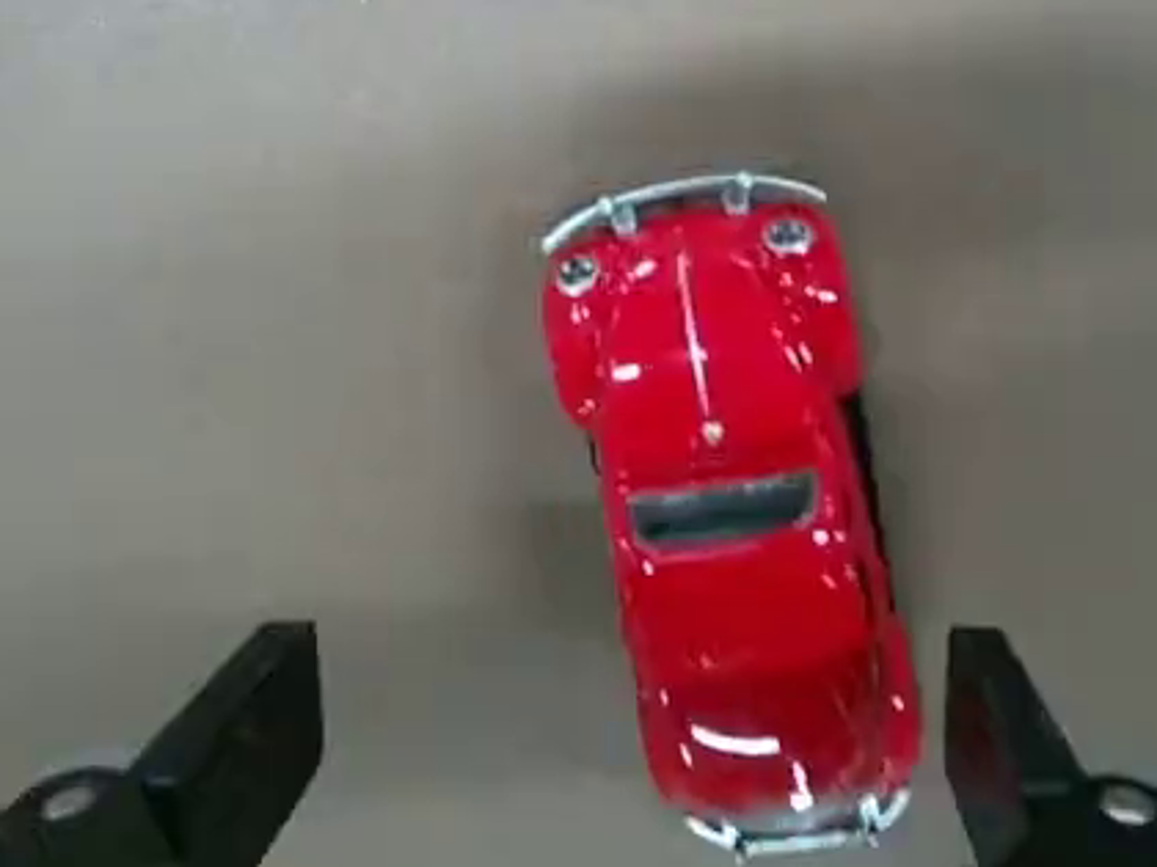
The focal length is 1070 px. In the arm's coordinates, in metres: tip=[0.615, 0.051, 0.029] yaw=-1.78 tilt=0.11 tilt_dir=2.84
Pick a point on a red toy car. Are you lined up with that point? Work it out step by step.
Red toy car: at (723, 505)
Going straight down, the gripper lands at: (639, 642)
Gap right in the image ≈ 0.013 m
Gap up in the image ≈ 0.022 m
Image right, in the arm's axes = (cos(yaw), sin(yaw)) = (cos(-1.78), sin(-1.78)) = (-0.208, -0.978)
Image up, in the arm's axes = (-sin(yaw), cos(yaw)) = (0.978, -0.208)
Move = gap right * image right + gap up * image up = 0.013 * (-0.208, -0.978) + 0.022 * (0.978, -0.208) = (0.019, -0.017) m
Target = tip + move = (0.615, 0.051) + (0.019, -0.017) = (0.634, 0.034) m
Distance to move = sqrt(0.019^2 + (-0.017)^2) = 0.025 m
Lined up (within 0.02 m)? 0.025 >= 0.02, so no
